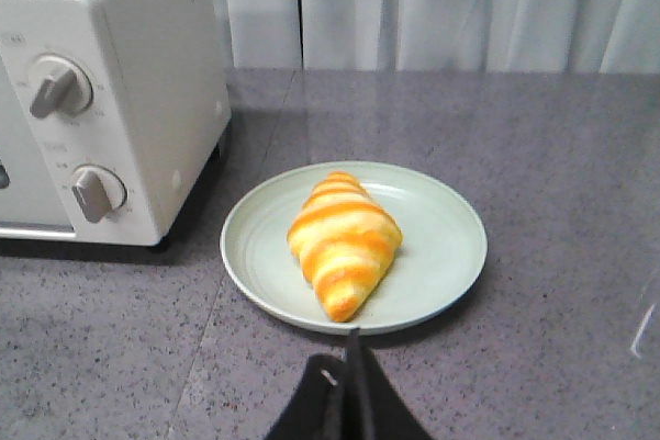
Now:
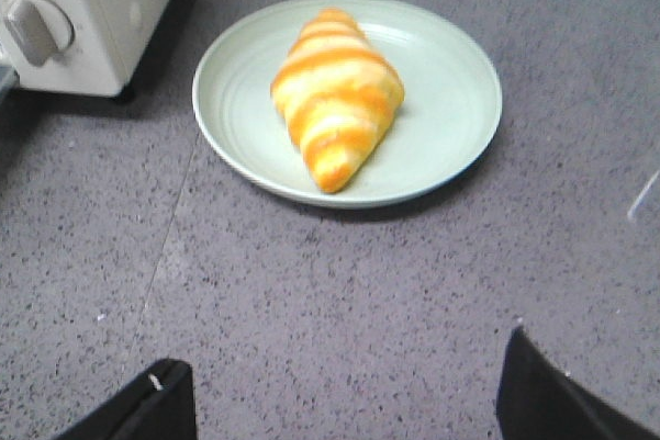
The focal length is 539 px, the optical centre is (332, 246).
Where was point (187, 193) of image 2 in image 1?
[212, 326]
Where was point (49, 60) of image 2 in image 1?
[103, 218]
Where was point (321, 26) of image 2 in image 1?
[329, 185]
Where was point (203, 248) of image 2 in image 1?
[225, 375]
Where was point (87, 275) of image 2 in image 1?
[119, 402]
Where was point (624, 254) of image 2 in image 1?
[612, 373]
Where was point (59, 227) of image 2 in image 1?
[96, 360]
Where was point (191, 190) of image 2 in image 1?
[216, 323]
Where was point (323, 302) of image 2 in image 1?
hidden
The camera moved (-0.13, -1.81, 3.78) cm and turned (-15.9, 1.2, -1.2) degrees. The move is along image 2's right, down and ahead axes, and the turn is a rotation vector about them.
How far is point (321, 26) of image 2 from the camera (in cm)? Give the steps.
Same point in image 1: (329, 185)
Lens distortion: small
Without the rotation = (329, 185) rotated by (15.9, -1.2, 1.2) degrees = (320, 24)
Disparity in y = 24 - 26 = -2 px, too small to triangulate
Depth by eye ≈ 35.4 cm
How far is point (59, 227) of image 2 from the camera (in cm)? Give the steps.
Same point in image 1: (96, 360)
Lens distortion: small
Without the rotation = (96, 360) rotated by (15.9, -1.2, 1.2) degrees = (86, 204)
Disparity in x = 86 - 59 = 27 px
Pixels from centre = 86 - 332 = -246 px
Depth = (focal length · move right - pixels from centre · move ahead) / disparity = (539 · (-0.13) - (-246) · 3.78) / 27 = (-70.07 - (-929.88)) / 27 = 859.81 / 27 = 31.8 cm
